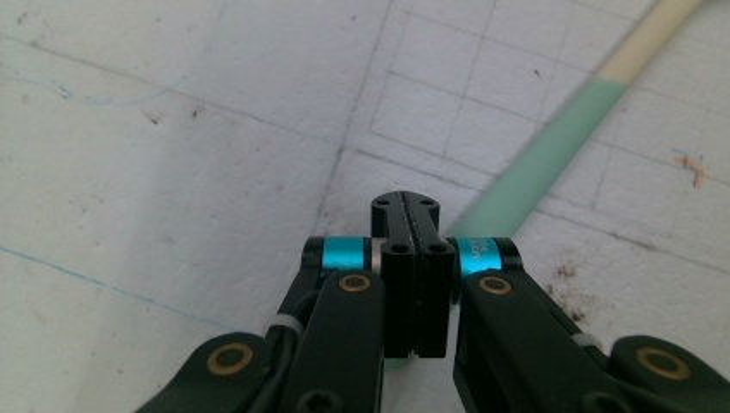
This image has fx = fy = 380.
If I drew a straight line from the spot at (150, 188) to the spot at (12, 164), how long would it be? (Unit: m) about 0.045 m
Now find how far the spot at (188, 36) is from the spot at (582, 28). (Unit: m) about 0.122 m
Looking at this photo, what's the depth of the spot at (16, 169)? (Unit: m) about 0.118 m
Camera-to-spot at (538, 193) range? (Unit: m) about 0.112 m
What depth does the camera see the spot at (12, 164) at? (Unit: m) about 0.118 m
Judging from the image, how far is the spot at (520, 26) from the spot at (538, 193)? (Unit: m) about 0.052 m
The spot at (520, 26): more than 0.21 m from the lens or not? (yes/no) no
